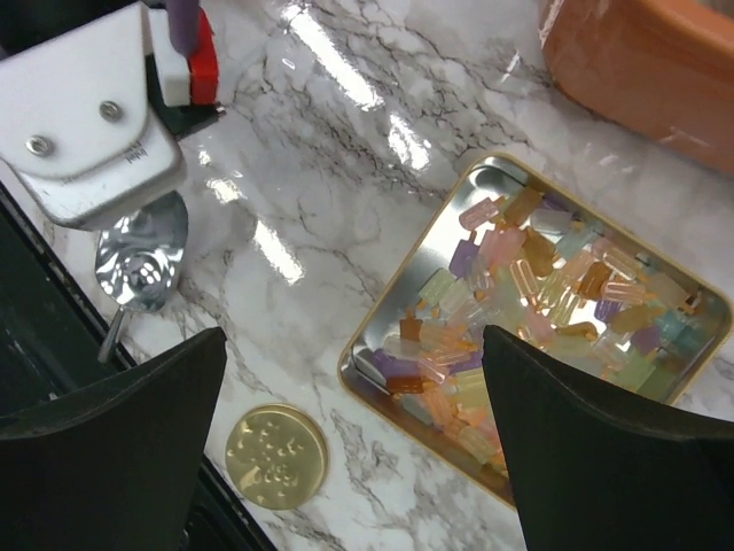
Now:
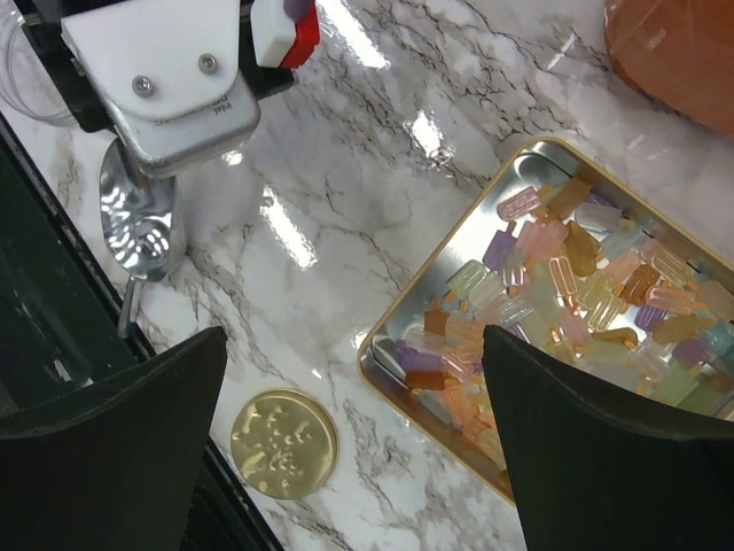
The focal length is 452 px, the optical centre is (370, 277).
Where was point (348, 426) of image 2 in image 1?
[336, 434]
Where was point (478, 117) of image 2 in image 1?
[435, 136]
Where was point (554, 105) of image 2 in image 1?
[504, 120]
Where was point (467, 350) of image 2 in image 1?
[441, 354]
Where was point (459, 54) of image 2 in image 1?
[413, 79]
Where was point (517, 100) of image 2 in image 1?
[470, 118]
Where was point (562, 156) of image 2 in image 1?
[513, 168]
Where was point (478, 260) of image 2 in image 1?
[445, 268]
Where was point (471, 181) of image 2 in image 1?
[434, 196]
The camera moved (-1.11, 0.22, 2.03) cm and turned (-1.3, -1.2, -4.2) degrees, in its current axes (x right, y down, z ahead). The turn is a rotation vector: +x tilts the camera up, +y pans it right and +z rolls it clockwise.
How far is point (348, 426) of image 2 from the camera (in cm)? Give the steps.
Match in image 1: (336, 434)
Lens distortion: small
Corrected for the turn = (336, 434) rotated by (1.3, 1.2, 4.2) degrees = (335, 420)
Disparity in x = 335 - 348 = -13 px
Pixels from centre = 335 - 370 = -35 px
Depth = (focal length × move right - pixels from centre × move ahead) / disparity = (452 × (-1.11) - (-35) × 2.03) / (-13) = (-501.72 - (-71.05)) / (-13) = -430.67 / (-13) = 33.1 cm
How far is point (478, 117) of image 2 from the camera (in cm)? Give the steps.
Match in image 1: (435, 136)
Lens distortion: small
Corrected for the turn = (435, 136) rotated by (1.3, 1.2, 4.2) degrees = (456, 130)
Disparity in x = 456 - 478 = -22 px
Pixels from centre = 456 - 370 = 86 px
Depth = (focal length × move right - pixels from centre × move ahead) / disparity = (452 × (-1.11) - 86 × 2.03) / (-22) = (-501.72 - 174.58) / (-22) = -676.3 / (-22) = 30.7 cm
